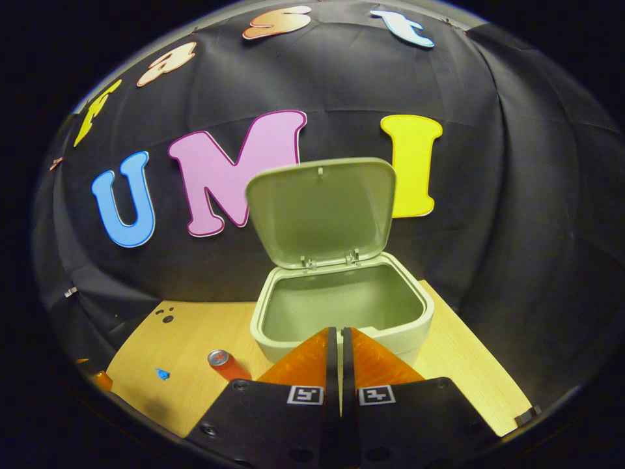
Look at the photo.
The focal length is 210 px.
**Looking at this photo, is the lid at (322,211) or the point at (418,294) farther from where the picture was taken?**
The lid at (322,211)

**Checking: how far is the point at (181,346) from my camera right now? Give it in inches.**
~19 inches

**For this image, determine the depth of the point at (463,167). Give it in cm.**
~44 centimeters

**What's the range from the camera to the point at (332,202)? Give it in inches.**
~11 inches

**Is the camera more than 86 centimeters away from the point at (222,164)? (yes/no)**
No

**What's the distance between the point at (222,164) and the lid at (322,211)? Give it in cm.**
~31 centimeters

